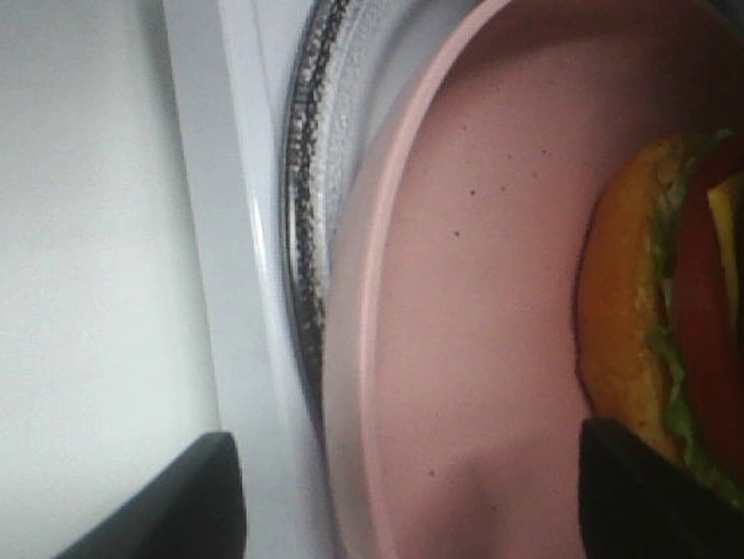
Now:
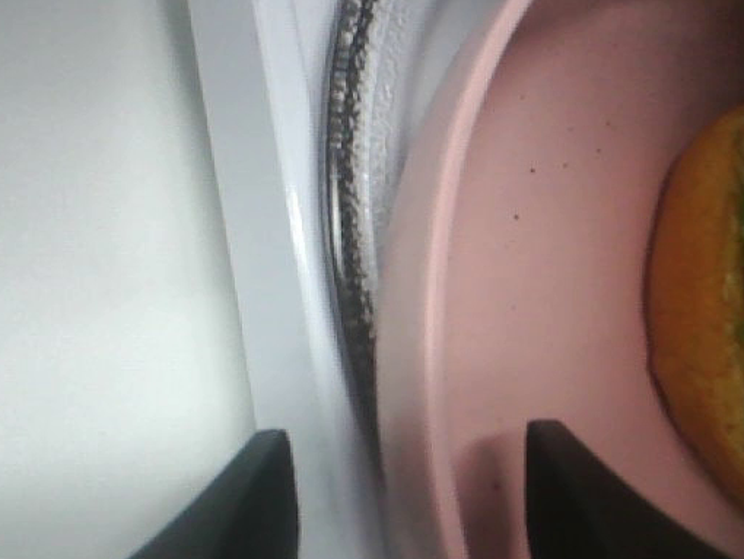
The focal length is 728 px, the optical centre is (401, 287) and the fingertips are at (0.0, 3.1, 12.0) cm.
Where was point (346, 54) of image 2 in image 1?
[305, 89]
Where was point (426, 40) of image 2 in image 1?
[381, 73]
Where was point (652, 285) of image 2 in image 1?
[580, 297]
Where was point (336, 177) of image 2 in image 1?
[293, 196]
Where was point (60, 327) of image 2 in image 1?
[41, 328]
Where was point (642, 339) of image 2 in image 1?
[572, 345]
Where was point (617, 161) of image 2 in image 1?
[553, 184]
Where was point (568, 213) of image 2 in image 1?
[505, 231]
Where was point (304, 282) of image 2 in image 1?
[263, 288]
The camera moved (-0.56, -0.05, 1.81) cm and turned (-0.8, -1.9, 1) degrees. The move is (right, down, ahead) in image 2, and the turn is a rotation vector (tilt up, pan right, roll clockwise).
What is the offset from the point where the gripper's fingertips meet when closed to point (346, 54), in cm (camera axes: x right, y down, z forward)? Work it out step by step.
In image 1: (305, 89)
Lens distortion: small
Corrected for the turn = (305, 89) rotated by (0.8, 1.9, -1) degrees = (326, 80)
Disparity in y = 80 - 54 = 26 px
Pixels from centre = 80 - 287 = -207 px
Depth = (focal length × move down - pixels from centre × move ahead) / disparity = (728 × (-0.05) - (-207) × 1.81) / 26 = (-36.4 - (-374.67)) / 26 = 338.27 / 26 = 13.0 cm
Right of the camera = (x - centre x) × depth / focal length = (346 - 401) × 13.0 / 728 = -1.0 cm
Down from the camera = (y - centre y) × depth / focal length = (54 - 287) × 13.0 / 728 = -4.2 cm
Offset = (right, down, depth) - fingertips = (-1.0, -4.2, 13.0) - (0.0, 3.1, 12.0) = (-1.0, -7.3, 1.0) cm
Would the fingertips close on that exact spot? no
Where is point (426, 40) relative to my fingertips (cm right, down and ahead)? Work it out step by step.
In image 1: (381, 73)
Lens distortion: small
Corrected for the turn = (381, 73) rotated by (0.8, 1.9, -1) degrees = (401, 62)
Disparity in x = 401 - 426 = -25 px
Pixels from centre = 401 - 401 = 0 px
Depth = (focal length × move right - pixels from centre × move ahead) / disparity = (728 × (-0.56) - 0 × 1.81) / (-25) = (-407.68 - 0) / (-25) = -407.68 / (-25) = 16.3 cm
Right of the camera = (x - centre x) × depth / focal length = (426 - 401) × 16.3 / 728 = 0.6 cm
Down from the camera = (y - centre y) × depth / focal length = (40 - 287) × 16.3 / 728 = -5.5 cm
Offset = (right, down, depth) - fingertips = (0.6, -5.5, 16.3) - (0.0, 3.1, 12.0) = (0.6, -8.6, 4.3) cm
Would the fingertips close on that exact spot? no
